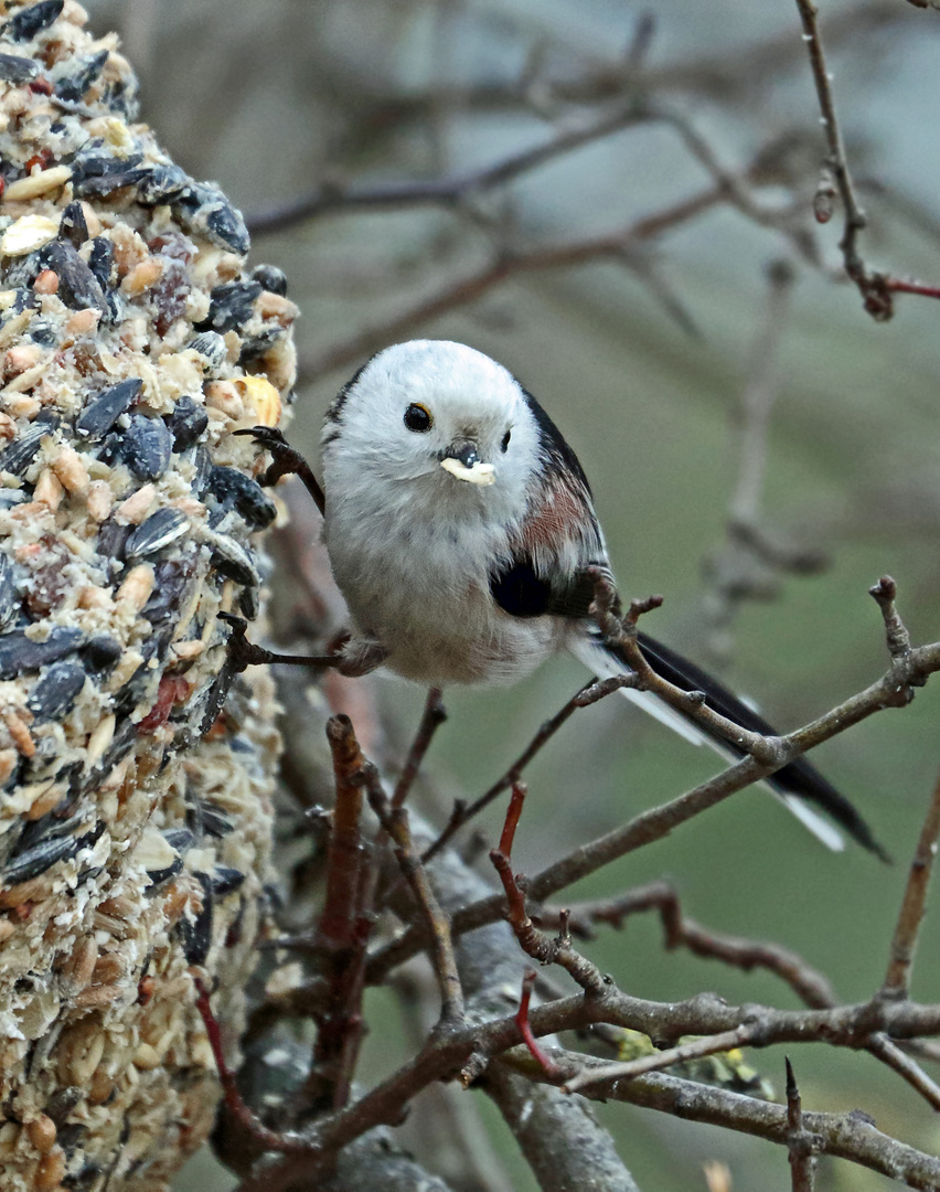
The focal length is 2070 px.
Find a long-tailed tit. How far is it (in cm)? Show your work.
Location: (488, 545)
Edge pixels: (334, 402), (878, 850)
Size in the image = √((878 − 334)² + (850 − 402)²) = 705 px
Real size ≈ 12.7 cm
Distance = focal length × real size ÷ size in the image = 2070 × 12.7 ÷ 705 = 37.3 cm
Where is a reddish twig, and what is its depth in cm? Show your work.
Location: (343, 926)
Edge pixels: (332, 1105), (351, 723)
Size in the image = √((351 − 332)² + (1105 − 723)²) = 382 px
Real size ≈ 6.2 cm
Distance = focal length × real size ÷ size in the image = 2070 × 6.2 ÷ 382 = 33.6 cm
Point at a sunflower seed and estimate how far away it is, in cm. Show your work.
Location: (198, 927)
Edge pixels: (192, 964), (205, 875)
Size in the image = √((205 − 192)² + (964 − 875)²) = 90 px
Real size ≈ 1.4 cm
Distance = focal length × real size ÷ size in the image = 2070 × 1.4 ÷ 90 = 32.2 cm
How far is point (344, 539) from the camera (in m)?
0.369
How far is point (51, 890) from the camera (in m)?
0.290
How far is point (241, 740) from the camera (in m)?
0.354
